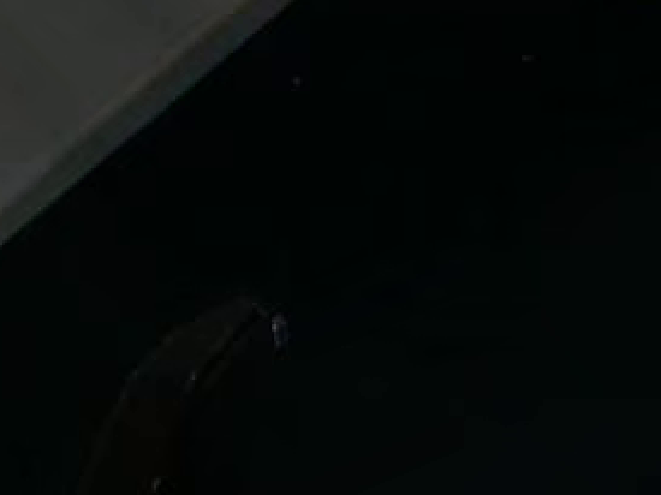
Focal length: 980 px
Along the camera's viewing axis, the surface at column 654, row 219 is 45.9 cm out.
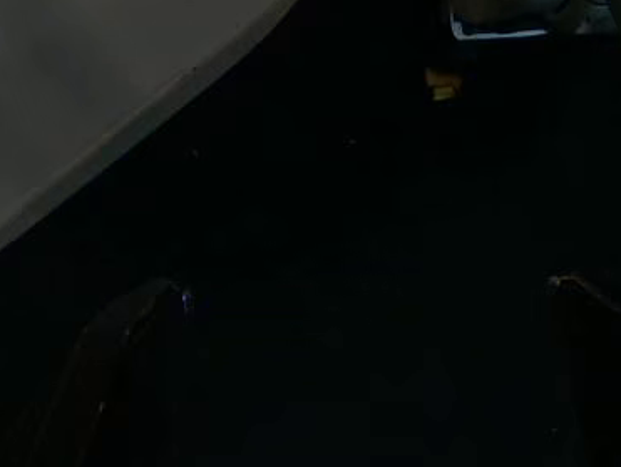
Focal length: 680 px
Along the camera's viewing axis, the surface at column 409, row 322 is 51.4 cm out.
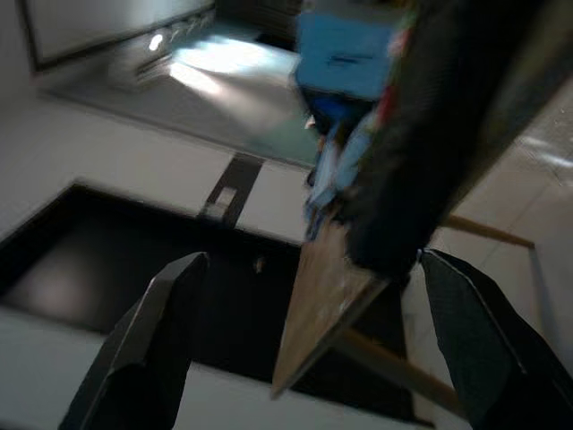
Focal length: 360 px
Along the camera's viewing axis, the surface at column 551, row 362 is 6.7 cm out.
